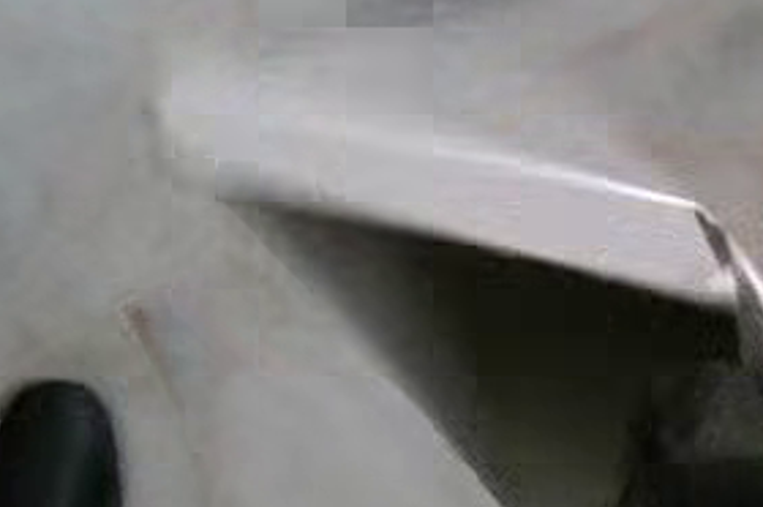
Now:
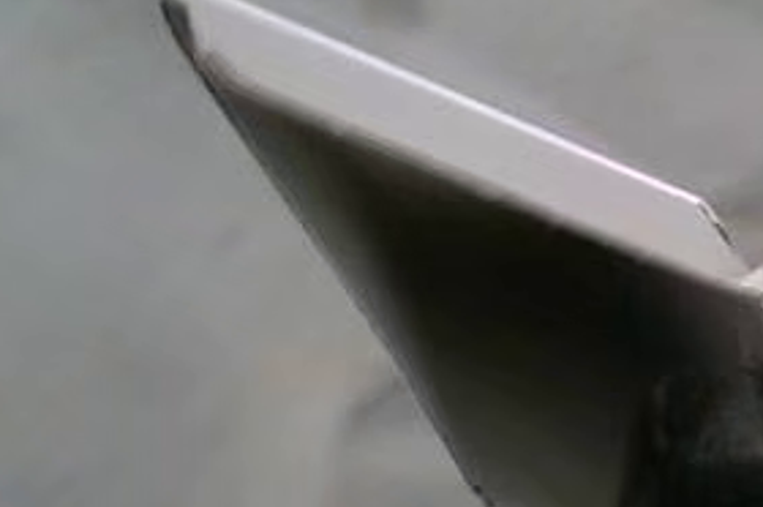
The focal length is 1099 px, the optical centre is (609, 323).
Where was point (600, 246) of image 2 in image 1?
moved
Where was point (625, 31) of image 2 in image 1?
out of view
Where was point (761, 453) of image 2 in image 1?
on the gripper
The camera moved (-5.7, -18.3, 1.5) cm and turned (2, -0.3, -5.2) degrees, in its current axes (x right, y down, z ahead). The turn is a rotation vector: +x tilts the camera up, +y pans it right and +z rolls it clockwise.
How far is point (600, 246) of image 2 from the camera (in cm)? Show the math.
Same point in image 1: it moved, so can't triangulate
Depth by eye: about 9.0 cm
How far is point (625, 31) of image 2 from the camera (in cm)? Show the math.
Same point in image 1: out of view, so can't triangulate
Depth by eye: about 65.1 cm
